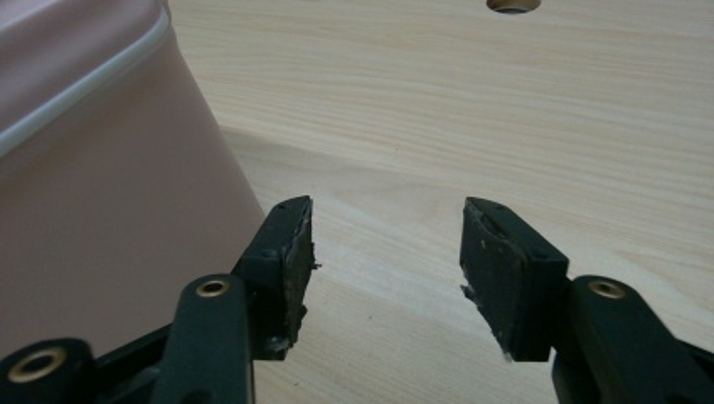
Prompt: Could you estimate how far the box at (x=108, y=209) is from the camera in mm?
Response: 115

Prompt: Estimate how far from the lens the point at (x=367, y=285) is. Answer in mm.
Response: 190

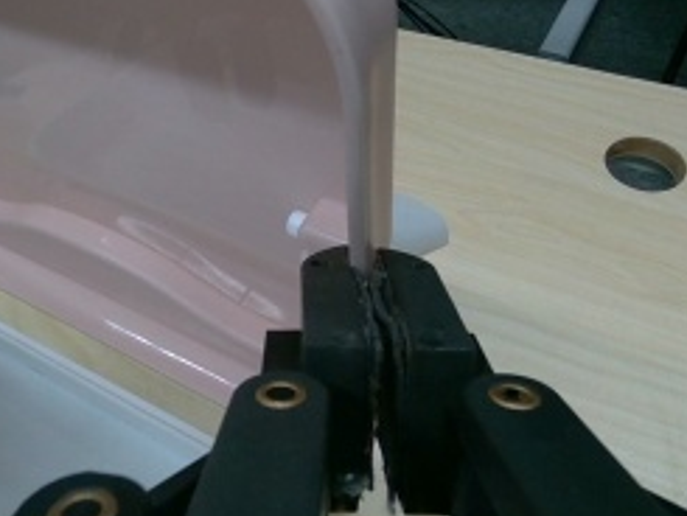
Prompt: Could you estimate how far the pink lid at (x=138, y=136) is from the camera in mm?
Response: 174

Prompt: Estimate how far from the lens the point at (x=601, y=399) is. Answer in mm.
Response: 319

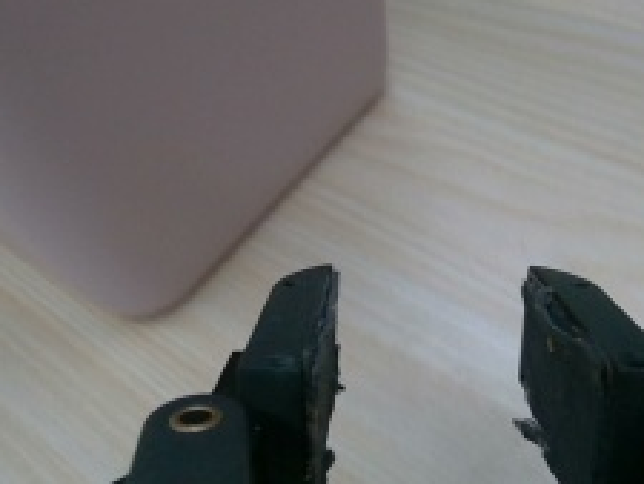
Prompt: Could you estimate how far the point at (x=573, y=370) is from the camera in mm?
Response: 78

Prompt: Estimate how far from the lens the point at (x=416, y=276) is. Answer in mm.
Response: 199

